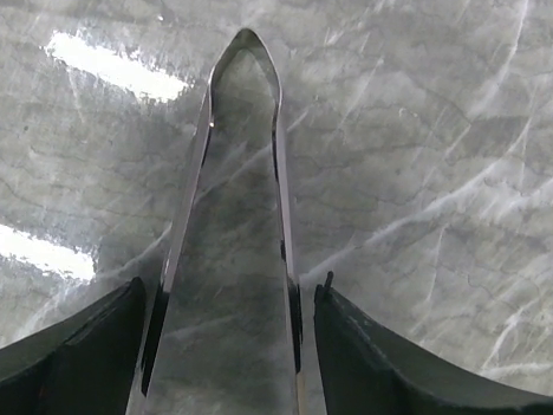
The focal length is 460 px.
| closest between the spot at pixel x=11, y=254 and the spot at pixel x=515, y=345 | The spot at pixel x=11, y=254 |
| distance from the spot at pixel x=11, y=254 to the spot at pixel x=34, y=189 | 2.3 cm |
| camera depth of the spot at pixel x=512, y=300 | 17.4 cm |
| the spot at pixel x=344, y=224 / the spot at pixel x=512, y=300 distance | 7.2 cm |
| Euclidean distance the spot at pixel x=515, y=345 to the spot at pixel x=525, y=72 | 9.9 cm |
| the spot at pixel x=344, y=224 camera depth | 15.7 cm |
| less depth (the spot at pixel x=34, y=189 vs the spot at pixel x=430, y=232) | The spot at pixel x=34, y=189 |
| depth of the spot at pixel x=525, y=72 | 15.9 cm |
